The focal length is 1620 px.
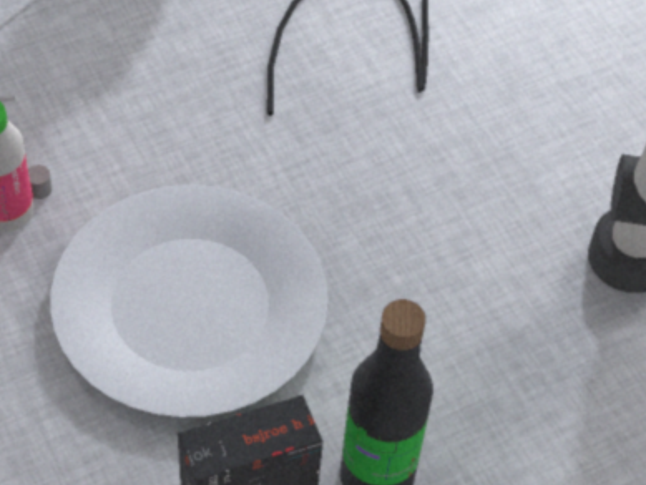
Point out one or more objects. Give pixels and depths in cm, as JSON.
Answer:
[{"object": "bottle", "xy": [387, 411], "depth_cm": 114.1}, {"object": "box", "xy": [249, 484], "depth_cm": 111.9}]

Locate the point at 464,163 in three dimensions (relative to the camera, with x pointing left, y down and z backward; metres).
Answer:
(-0.127, -0.071, -1.461)

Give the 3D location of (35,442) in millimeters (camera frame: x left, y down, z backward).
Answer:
(228, 159, -1278)

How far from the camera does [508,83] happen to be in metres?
1.52

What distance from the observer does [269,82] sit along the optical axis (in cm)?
149.7

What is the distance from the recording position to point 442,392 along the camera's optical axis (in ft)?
4.34

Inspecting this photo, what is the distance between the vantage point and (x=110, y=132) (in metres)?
1.46

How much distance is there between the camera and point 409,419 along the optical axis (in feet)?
3.77

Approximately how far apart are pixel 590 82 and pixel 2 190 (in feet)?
1.82

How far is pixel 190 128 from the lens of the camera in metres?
1.47

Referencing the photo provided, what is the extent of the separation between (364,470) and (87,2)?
582mm

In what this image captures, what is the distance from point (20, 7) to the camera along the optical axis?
1.54 meters

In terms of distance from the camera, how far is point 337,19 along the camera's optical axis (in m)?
1.55
